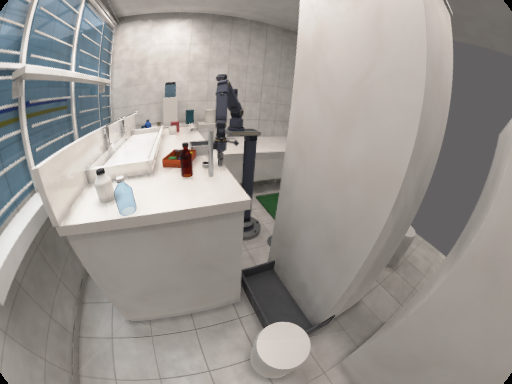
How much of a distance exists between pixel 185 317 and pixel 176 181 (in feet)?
2.95

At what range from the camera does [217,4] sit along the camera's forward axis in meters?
1.58

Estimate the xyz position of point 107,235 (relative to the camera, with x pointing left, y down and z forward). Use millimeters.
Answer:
(599, 175, 583)

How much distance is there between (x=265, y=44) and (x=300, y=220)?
9.561 feet

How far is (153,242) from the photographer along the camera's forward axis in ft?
2.27

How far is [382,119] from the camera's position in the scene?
1.641ft

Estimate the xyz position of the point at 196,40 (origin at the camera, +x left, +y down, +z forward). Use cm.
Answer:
(86.1, -219.3, 202.0)

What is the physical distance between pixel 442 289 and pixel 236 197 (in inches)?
33.53

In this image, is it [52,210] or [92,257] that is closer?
[52,210]

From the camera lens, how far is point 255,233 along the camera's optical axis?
1.79 m

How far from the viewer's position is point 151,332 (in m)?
0.84

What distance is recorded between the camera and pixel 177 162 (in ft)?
3.26

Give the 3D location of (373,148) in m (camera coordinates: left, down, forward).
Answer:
(-0.410, -0.152, 0.559)

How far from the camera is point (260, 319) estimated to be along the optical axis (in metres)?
1.02

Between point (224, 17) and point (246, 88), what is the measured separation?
1275 mm

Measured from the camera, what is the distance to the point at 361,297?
112.2 centimetres

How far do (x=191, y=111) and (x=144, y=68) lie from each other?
3.297ft

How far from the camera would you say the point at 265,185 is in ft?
9.38

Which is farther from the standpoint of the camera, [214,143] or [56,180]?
[214,143]

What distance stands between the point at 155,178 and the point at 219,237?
1.472ft

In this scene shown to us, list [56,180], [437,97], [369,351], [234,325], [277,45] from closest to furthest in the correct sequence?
[437,97] < [56,180] < [369,351] < [234,325] < [277,45]

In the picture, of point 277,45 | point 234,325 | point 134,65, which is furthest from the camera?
point 277,45

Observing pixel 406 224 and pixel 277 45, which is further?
pixel 277 45
